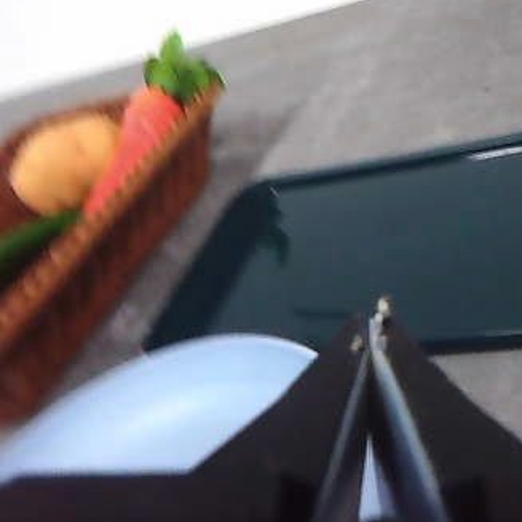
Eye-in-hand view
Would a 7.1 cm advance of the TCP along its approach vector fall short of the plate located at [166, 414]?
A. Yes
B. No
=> A.
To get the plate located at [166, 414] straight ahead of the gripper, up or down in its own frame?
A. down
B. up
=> A.
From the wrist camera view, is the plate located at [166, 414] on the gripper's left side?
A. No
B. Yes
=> B.
